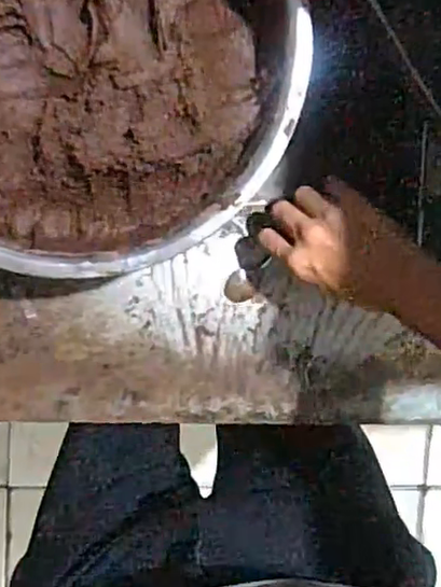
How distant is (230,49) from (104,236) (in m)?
0.186

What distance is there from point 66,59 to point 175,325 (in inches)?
10.31

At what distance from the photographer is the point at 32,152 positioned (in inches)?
20.69

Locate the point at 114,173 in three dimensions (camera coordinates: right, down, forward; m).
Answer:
(-0.083, -0.094, 0.538)

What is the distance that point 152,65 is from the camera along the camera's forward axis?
0.514 metres

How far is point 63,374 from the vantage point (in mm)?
662

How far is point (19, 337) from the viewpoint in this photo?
25.62 inches

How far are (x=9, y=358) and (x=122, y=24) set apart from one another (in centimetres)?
32.3

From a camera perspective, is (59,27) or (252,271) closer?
(59,27)

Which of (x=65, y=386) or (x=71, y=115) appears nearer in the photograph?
(x=71, y=115)

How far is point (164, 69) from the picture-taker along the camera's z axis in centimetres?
51.4

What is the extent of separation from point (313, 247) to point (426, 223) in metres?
0.093

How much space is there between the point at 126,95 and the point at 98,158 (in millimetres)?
52

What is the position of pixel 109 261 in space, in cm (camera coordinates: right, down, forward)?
(-8.4, -2.5, 52.3)

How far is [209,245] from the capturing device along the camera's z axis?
25.93 inches

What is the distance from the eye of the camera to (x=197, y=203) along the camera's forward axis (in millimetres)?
573

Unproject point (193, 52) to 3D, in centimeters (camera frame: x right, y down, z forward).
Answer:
(-2.1, -18.4, 52.1)

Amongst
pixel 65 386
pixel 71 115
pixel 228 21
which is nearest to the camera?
pixel 71 115

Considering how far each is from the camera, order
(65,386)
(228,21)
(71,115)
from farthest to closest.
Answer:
(65,386)
(228,21)
(71,115)

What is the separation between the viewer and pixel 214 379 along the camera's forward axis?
678mm

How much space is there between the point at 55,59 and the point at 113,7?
0.198 feet

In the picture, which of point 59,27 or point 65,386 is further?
point 65,386

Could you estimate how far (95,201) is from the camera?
0.560 meters
